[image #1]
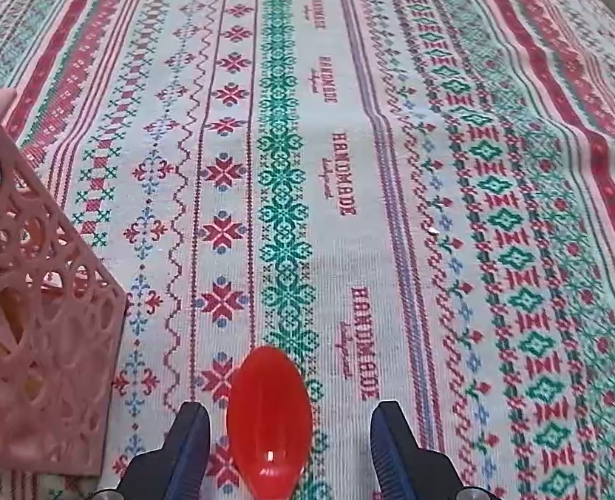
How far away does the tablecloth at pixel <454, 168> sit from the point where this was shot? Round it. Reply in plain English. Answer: It's about 19 centimetres away.
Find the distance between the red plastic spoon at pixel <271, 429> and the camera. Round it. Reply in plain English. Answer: 13 centimetres.
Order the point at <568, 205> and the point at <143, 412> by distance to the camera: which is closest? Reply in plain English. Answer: The point at <143, 412>, I think.
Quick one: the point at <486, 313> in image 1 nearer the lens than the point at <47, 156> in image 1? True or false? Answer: true
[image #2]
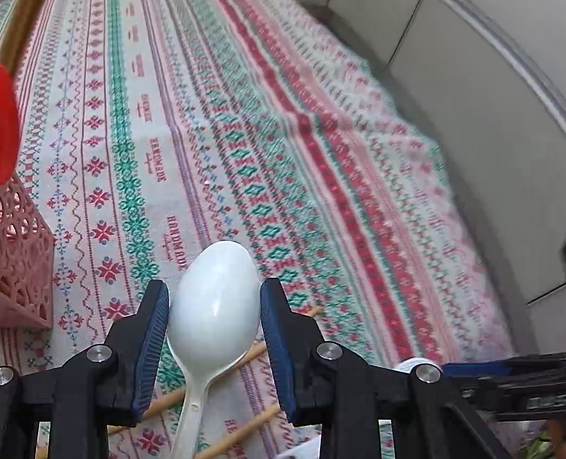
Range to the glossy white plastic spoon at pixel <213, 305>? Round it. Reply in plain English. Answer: Maybe 12 centimetres.
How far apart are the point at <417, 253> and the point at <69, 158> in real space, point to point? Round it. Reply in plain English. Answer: Somewhere around 30 centimetres.
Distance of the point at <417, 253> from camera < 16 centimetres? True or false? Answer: false
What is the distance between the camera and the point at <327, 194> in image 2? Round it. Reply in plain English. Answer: Roughly 28 centimetres.
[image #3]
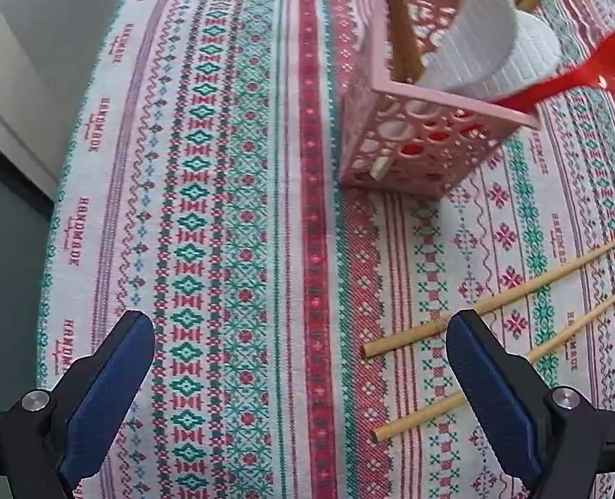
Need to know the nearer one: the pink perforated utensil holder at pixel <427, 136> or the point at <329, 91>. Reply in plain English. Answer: The pink perforated utensil holder at pixel <427, 136> is nearer.
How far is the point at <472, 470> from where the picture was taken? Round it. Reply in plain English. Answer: Somewhere near 20 centimetres.
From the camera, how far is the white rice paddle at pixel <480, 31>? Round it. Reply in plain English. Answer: It's roughly 15 centimetres from the lens.
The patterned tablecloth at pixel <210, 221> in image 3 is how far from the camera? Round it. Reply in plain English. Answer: Approximately 22 centimetres.
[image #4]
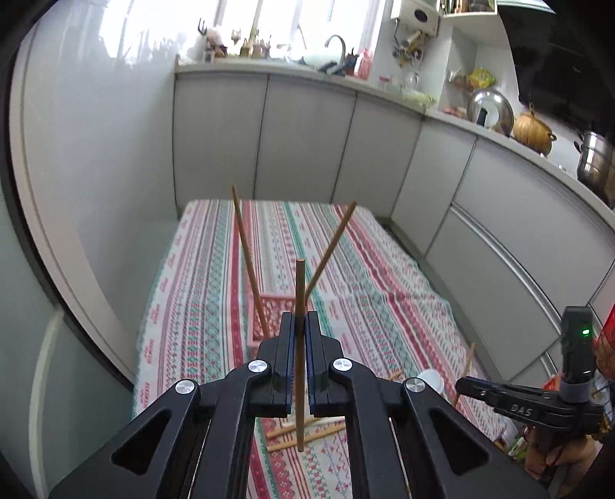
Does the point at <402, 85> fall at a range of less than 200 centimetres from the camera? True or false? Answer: true
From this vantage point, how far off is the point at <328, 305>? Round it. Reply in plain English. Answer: About 43 centimetres.
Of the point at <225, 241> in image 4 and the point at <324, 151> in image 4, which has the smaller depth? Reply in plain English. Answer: The closer one is the point at <225, 241> in image 4.
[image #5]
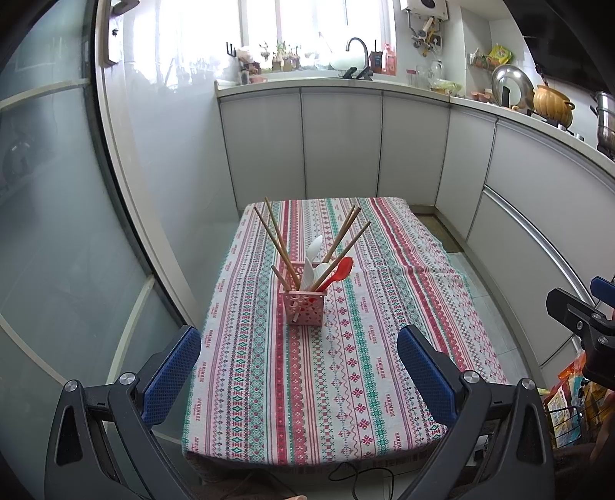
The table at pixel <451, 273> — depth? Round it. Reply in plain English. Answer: It's about 52 centimetres away.
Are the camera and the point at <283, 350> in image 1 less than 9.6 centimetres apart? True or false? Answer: false
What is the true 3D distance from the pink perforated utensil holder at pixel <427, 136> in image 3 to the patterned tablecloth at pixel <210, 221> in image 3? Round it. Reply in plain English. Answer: Straight line: 13 centimetres.
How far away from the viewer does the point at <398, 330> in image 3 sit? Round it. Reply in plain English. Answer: Looks like 22 centimetres.
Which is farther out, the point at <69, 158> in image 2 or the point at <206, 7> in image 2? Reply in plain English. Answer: The point at <206, 7> in image 2 is deeper.
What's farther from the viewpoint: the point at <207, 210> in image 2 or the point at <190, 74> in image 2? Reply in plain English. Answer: The point at <190, 74> in image 2, I'd say.
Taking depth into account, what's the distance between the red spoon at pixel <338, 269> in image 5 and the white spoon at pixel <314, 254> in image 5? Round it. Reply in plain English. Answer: ~7 centimetres
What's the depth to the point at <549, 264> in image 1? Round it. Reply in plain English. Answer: I'd estimate 17 centimetres.
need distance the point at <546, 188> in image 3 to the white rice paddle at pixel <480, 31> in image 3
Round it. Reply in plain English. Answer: Approximately 16 centimetres.
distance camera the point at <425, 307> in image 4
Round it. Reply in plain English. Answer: Its depth is about 46 centimetres.
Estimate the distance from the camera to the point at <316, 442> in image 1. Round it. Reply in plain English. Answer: It's 14 centimetres away.
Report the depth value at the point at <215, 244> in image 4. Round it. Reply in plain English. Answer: It's 51 centimetres away.
